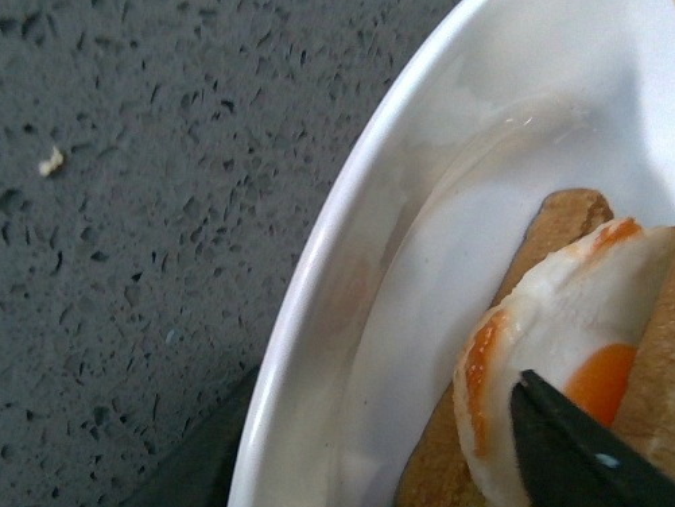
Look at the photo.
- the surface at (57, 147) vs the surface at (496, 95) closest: The surface at (57, 147).
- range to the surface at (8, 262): 0.066 m.
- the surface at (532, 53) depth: 0.096 m.
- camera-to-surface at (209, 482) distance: 0.070 m.
